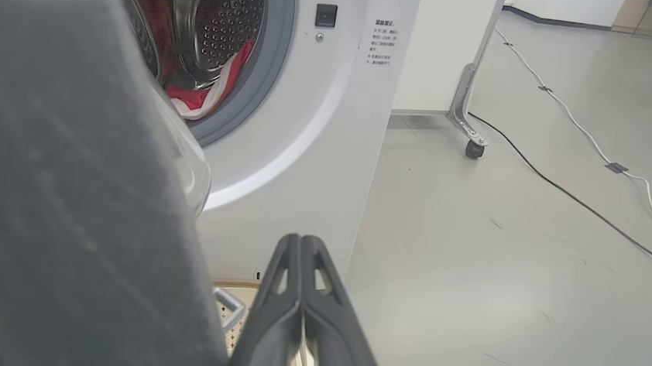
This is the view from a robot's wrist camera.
**How far is the point at 549,98 from me, looking through this camera?
[1] 267.2 centimetres [2] 172.5 centimetres**
[2]

**How far is the point at 518,356 from me, looking through this camera?
[1] 64.3 centimetres [2] 103.9 centimetres [3] 168.0 centimetres**
[1]

**How far is the point at 605,166 from me, looking through this camera?
[1] 310.2 centimetres [2] 482.6 centimetres [3] 128.2 centimetres [4] 199.4 centimetres**
[3]

**How far is the point at 433,5 from me, looking through this camera?
[1] 191.7 centimetres [2] 101.9 centimetres [3] 54.2 centimetres**
[2]

**How far is the point at 571,298 from me, looking through this camera?
[1] 43.0 centimetres [2] 140.3 centimetres [3] 77.7 centimetres**
[3]

**How far is the point at 468,213 from me, looking through this camera?
[1] 95.9 centimetres [2] 16.5 centimetres [3] 29.6 centimetres [4] 53.3 centimetres**
[1]

**Give me the depth of the point at 375,59.
[1] 20.0 centimetres [2] 4.6 centimetres [3] 41.9 centimetres [4] 9.6 centimetres**
[3]

